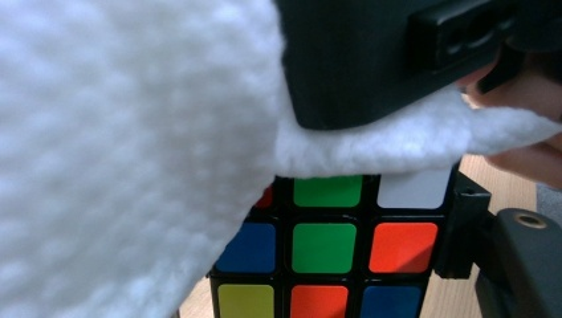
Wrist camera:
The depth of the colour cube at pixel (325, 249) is 3.3 in.
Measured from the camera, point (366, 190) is 3.0 in away.
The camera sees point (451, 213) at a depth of 3.2 in.
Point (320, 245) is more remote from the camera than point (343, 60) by 1.8 in.
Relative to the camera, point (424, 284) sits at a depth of 3.5 in.
